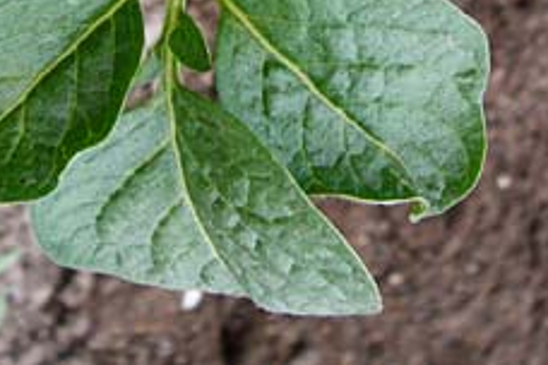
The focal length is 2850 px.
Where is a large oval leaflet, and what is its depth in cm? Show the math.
Pixel: (200, 214)
Endpoints: (70, 169), (376, 289)
Size in the image = sqrt((376 - 70)**2 + (289 - 169)**2) = 329 px
True size ~ 5.5 cm
Depth = focal length * true size / size in the image = 2850 * 5.5 / 329 = 47.6 cm
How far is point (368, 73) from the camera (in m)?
0.469
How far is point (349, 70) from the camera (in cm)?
47.0
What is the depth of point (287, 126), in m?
0.473
